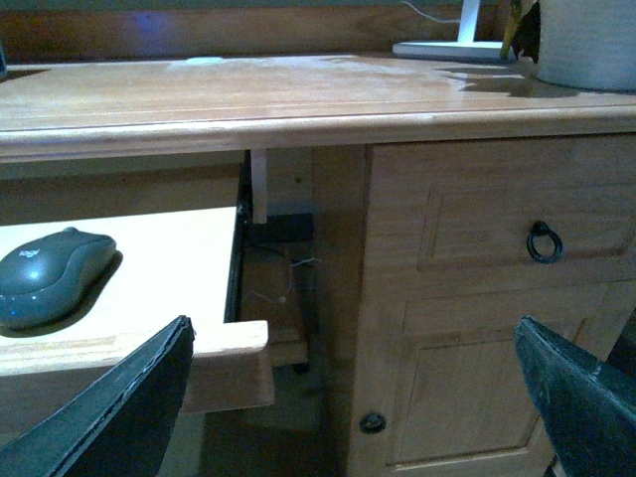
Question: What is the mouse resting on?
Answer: It is resting on a light-coloured pull-out tray under the desktop.

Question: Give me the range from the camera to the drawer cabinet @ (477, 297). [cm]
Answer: 48.8 centimetres.

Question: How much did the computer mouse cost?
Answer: Can't tell from the photo.

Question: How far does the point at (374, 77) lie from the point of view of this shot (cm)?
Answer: 51.8 centimetres.

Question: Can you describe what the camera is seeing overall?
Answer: The view shows a wooden desk with a pull-out tray on the left that has a dark computer mouse on it. On the right, under the desktop, are wooden panelled fronts with a dark ring handle on the upper one and a dark round knob lower down. Two dark gripper fingers show at the bottom corners.

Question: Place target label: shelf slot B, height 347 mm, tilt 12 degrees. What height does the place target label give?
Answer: The label gives a height of 347 mm.

